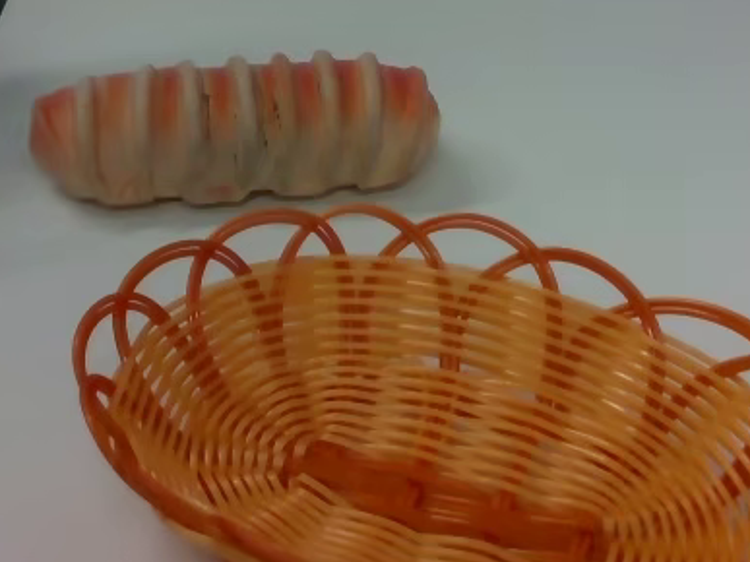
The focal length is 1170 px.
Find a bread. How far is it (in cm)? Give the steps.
Pixel: (239, 126)
Opposite edges: (32, 149), (439, 112)
Size in pixels = sqrt((439 - 32)^2 + (149 - 112)^2) = 409 px
True size ≈ 14.7 cm
Distance = focal length * true size / size in pixels = 1170 * 14.7 / 409 = 42.1 cm
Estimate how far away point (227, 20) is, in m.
0.58
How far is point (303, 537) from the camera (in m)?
0.27
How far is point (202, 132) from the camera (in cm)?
40.4
